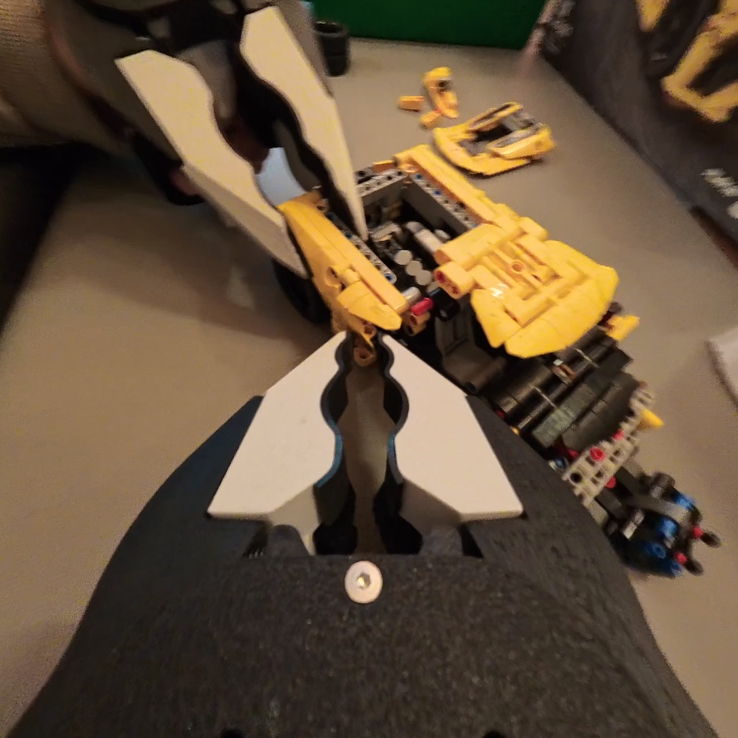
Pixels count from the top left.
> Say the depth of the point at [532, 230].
14.0 centimetres
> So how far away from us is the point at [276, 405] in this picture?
9.2 centimetres
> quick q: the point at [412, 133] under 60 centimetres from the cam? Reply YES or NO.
YES
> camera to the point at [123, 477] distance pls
14.5 centimetres
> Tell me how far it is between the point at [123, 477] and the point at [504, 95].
47.5 centimetres
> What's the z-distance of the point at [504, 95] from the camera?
33.6 centimetres
